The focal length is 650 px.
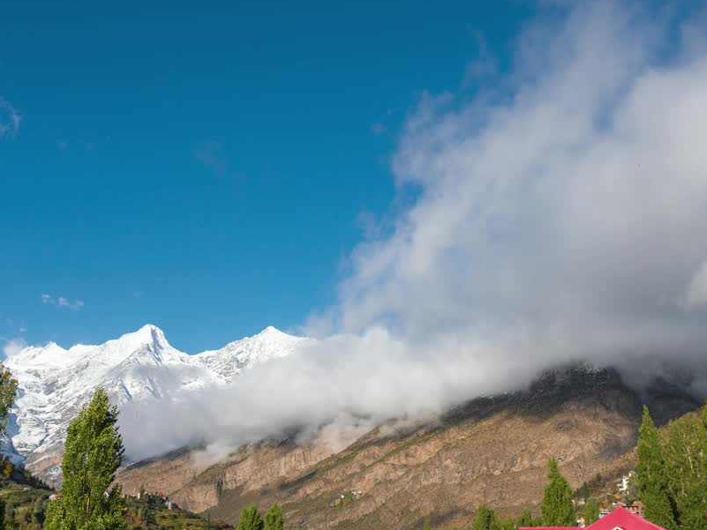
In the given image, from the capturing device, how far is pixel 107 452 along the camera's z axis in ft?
114

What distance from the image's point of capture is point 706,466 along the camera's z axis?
224ft

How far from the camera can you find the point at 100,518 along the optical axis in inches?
1291

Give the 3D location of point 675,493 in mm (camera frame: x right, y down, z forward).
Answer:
(37672, 26603, 75618)

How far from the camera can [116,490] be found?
1350 inches

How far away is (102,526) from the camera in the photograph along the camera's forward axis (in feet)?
107

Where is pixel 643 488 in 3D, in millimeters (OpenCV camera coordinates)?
(34803, 26709, 77802)

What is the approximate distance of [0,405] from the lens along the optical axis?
43178mm

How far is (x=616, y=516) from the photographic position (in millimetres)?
67138

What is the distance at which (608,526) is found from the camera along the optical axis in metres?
65.9

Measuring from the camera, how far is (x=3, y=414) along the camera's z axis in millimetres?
43177

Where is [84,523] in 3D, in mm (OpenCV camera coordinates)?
(-13250, 12720, 32554)
